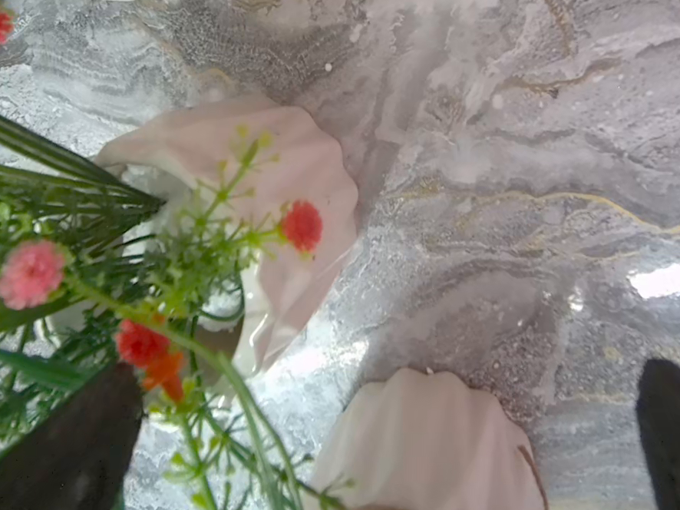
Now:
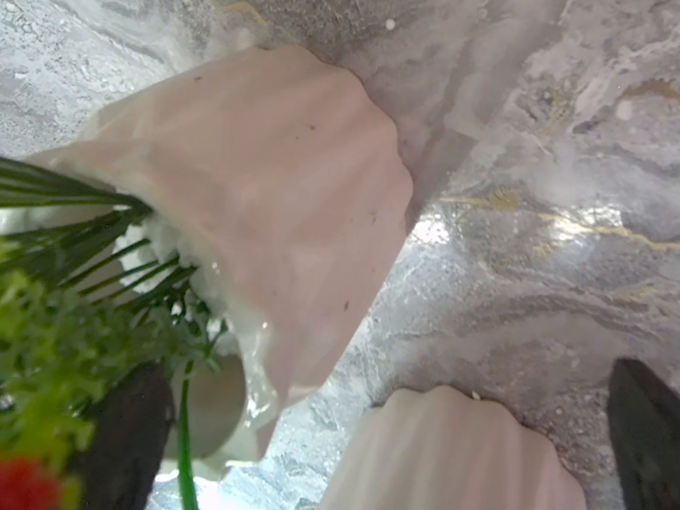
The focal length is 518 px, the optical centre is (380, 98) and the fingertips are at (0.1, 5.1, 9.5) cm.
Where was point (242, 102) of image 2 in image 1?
[226, 119]
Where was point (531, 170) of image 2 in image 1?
[443, 160]
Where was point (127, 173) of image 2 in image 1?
[151, 153]
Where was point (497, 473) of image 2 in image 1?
[449, 435]
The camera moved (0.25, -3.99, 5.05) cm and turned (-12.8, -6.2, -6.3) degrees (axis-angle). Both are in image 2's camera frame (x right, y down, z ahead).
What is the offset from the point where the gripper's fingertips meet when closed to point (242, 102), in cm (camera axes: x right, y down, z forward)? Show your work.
Same point in image 1: (226, 119)
Lens distortion: small
Without the rotation = (226, 119) rotated by (12.8, 6.2, 6.3) degrees = (288, -11)
Disparity in y = -11 - 102 = -113 px
Pixels from centre = -11 - 98 = -109 px
Depth = (focal length * move down - pixels from centre * move ahead) / disparity = (518 * (-3.99) - (-109) * 5.05) / (-113) = (-2066.82 - (-550.45)) / (-113) = -1516.37 / (-113) = 13.4 cm
Right of the camera = (x - centre x) * depth / focal length = (242 - 380) * 13.4 / 518 = -3.6 cm
Down from the camera = (y - centre y) * depth / focal length = (102 - 98) * 13.4 / 518 = 0.1 cm
From the fingertips = (right, down, depth) - fingertips = (-3.6, 0.1, 13.4) - (0.1, 5.1, 9.5) = (-3.7, -5.0, 3.9) cm
Between the fingers? no
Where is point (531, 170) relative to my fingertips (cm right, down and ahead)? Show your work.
Same point in image 1: (443, 160)
Lens distortion: small
Without the rotation = (443, 160) rotated by (12.8, 6.2, 6.3) degrees = (500, 54)
Disparity in y = 54 - 170 = -116 px
Pixels from centre = 54 - 98 = -44 px
Depth = (focal length * move down - pixels from centre * move ahead) / disparity = (518 * (-3.99) - (-44) * 5.05) / (-116) = (-2066.82 - (-222.2)) / (-116) = -1844.62 / (-116) = 15.9 cm
Right of the camera = (x - centre x) * depth / focal length = (531 - 380) * 15.9 / 518 = 4.6 cm
Down from the camera = (y - centre y) * depth / focal length = (170 - 98) * 15.9 / 518 = 2.2 cm
From the fingertips = (right, down, depth) - fingertips = (4.6, 2.2, 15.9) - (0.1, 5.1, 9.5) = (4.5, -2.9, 6.4) cm
Between the fingers? no
